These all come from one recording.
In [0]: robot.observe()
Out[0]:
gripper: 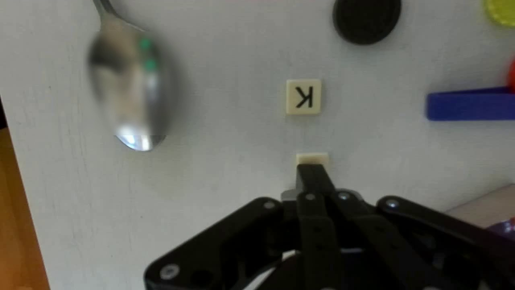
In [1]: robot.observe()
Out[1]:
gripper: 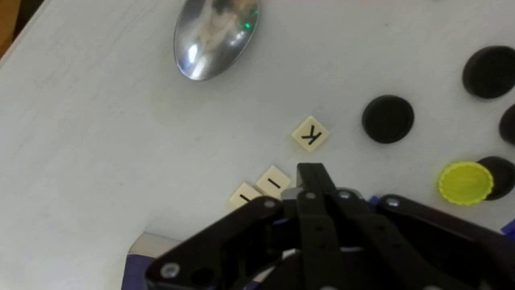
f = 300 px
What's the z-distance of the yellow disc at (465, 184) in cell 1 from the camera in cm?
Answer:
20.3
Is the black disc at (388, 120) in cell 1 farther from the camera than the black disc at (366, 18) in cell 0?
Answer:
Yes
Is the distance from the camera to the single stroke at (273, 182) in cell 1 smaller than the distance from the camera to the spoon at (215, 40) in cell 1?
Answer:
No
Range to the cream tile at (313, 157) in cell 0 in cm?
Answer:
17.4
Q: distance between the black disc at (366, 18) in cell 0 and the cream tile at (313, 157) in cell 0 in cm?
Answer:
7.8
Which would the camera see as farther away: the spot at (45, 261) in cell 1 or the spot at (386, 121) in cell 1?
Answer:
spot at (45, 261) in cell 1
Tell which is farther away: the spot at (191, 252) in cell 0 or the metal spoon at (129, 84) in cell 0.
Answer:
metal spoon at (129, 84) in cell 0
